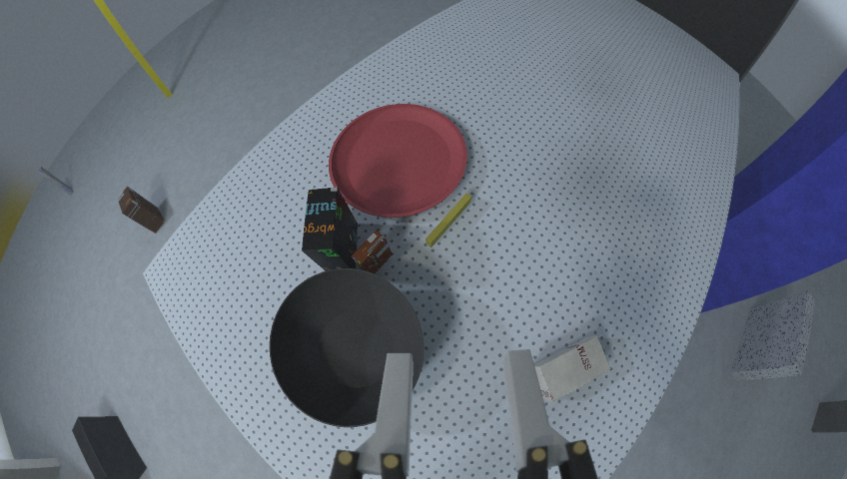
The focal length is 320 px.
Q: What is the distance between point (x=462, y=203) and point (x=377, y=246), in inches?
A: 5.4 inches
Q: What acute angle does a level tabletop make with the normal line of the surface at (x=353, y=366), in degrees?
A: 90°
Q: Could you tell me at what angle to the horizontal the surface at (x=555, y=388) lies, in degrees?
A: 0°
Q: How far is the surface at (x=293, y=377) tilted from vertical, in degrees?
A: 26°
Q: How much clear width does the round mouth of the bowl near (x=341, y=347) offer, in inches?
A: 6.8 inches
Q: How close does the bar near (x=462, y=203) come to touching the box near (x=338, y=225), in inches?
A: 3.7 inches
